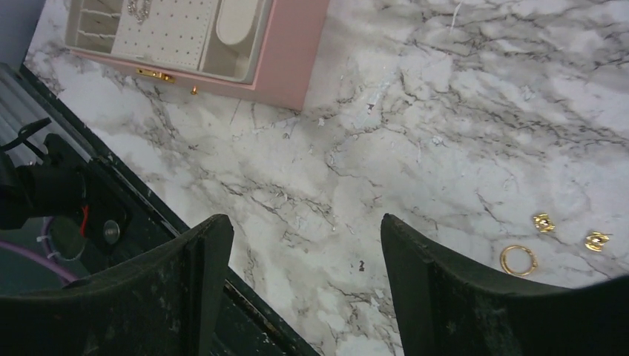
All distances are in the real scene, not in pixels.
- direct distance the spot at (x=57, y=139)–the spot at (x=38, y=70): 12 cm
- depth excess of the spot at (x=90, y=172) over the spot at (x=501, y=101): 18 cm
- estimated depth of the spot at (x=112, y=81): 41 cm
- closer one (the spot at (x=467, y=223), the spot at (x=38, y=70)): the spot at (x=467, y=223)
- distance camera to the spot at (x=57, y=139): 45 cm
- the spot at (x=202, y=27) observed depth: 25 cm
- the spot at (x=467, y=223) ↔ the spot at (x=90, y=172) distance: 45 cm
